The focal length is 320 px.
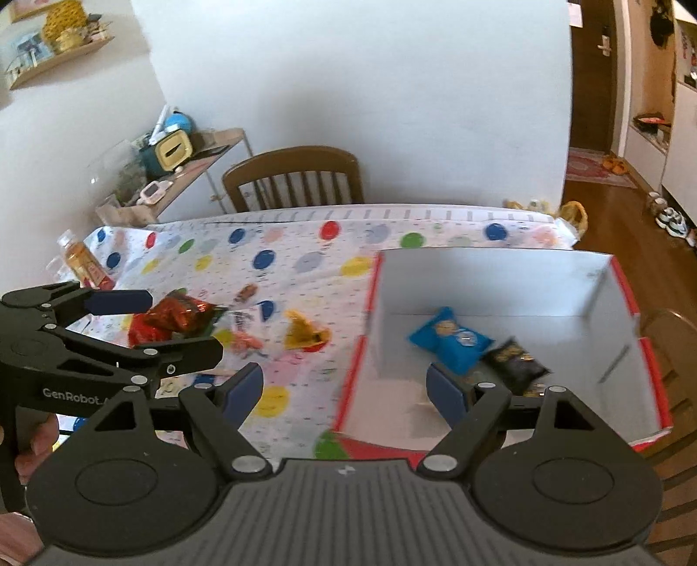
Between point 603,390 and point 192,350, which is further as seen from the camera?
point 603,390

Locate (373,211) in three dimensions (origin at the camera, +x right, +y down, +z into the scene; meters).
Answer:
(0.053, -0.145, 0.587)

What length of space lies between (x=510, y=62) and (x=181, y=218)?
1.167 meters

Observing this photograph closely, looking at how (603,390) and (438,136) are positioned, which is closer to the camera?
(603,390)

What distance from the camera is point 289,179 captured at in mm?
936

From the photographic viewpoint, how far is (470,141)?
39.72 inches

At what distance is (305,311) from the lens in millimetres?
450

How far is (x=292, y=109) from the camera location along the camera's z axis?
106.9 cm

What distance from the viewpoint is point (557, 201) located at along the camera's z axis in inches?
41.95

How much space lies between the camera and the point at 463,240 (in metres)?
0.483

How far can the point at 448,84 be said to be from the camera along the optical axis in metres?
0.881

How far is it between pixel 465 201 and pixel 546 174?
1.168 ft

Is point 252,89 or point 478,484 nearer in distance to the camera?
point 478,484

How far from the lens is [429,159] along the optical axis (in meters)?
1.103

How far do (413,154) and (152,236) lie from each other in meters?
0.909

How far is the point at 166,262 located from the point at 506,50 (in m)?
1.148

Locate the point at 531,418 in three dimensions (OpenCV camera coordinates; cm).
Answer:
(5.3, 3.7, 7.7)

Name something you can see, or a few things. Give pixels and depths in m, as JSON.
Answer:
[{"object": "bottle", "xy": [83, 259], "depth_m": 0.544}, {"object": "black packet", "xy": [514, 359], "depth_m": 0.296}, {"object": "cluttered side shelf", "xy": [174, 153], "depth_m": 1.015}, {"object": "blue packet", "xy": [453, 340], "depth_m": 0.325}, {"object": "small brown sweet", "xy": [246, 292], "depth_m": 0.493}, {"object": "red packet", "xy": [170, 322], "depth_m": 0.430}]
